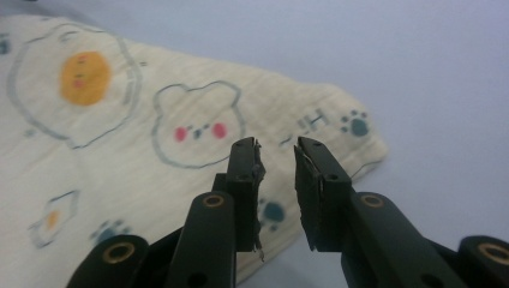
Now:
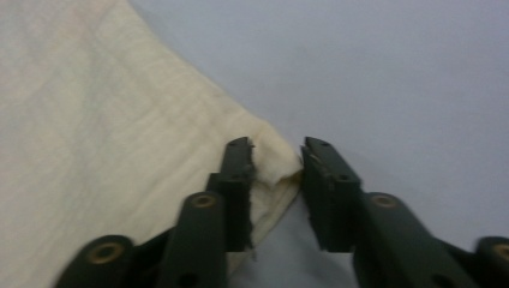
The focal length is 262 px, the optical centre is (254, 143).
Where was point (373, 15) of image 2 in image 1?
[335, 93]
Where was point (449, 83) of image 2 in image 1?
[394, 167]
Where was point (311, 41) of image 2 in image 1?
[278, 116]
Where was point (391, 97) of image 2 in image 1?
hidden
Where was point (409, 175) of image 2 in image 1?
hidden
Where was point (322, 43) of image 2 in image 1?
[287, 120]
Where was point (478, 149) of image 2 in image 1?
hidden
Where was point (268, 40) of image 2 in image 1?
[240, 113]
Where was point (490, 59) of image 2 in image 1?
[430, 145]
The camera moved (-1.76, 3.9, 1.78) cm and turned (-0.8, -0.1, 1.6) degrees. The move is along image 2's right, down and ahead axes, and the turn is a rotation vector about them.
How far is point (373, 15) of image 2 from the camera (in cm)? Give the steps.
In image 1: (335, 93)
Lens distortion: small
Corrected for the turn = (335, 93) rotated by (0.8, 0.1, -1.6) degrees = (334, 87)
Shift in y = 87 - 15 = 72 px
Pixels from centre = 87 - 143 = -56 px
Depth = (focal length * move down - pixels from centre * move ahead) / shift = (262 * 3.9 - (-56) * 1.78) / 72 = (1021.8 - (-99.68)) / 72 = 1121.48 / 72 = 15.6 cm
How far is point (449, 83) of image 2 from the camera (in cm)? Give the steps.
In image 1: (394, 167)
Lens distortion: small
Corrected for the turn = (394, 167) rotated by (0.8, 0.1, -1.6) degrees = (395, 159)
Shift in y = 159 - 83 = 76 px
Pixels from centre = 159 - 143 = 16 px
Depth = (focal length * move down - pixels from centre * move ahead) / shift = (262 * 3.9 - 16 * 1.78) / 76 = (1021.8 - 28.48) / 76 = 993.32 / 76 = 13.1 cm
